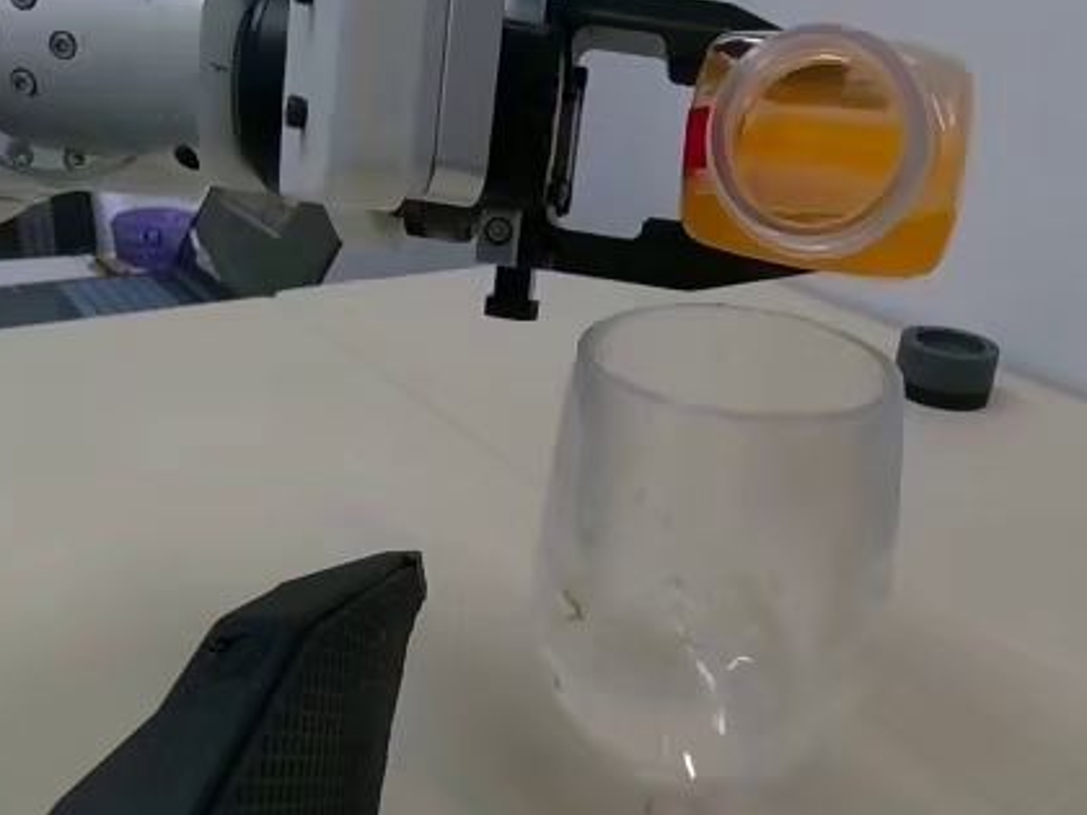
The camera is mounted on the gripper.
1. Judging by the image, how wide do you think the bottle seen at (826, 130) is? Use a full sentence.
The true width of the bottle seen at (826, 130) is 5.2 cm.
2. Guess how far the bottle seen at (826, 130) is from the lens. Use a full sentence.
From the lens, the bottle seen at (826, 130) is about 18.6 cm away.
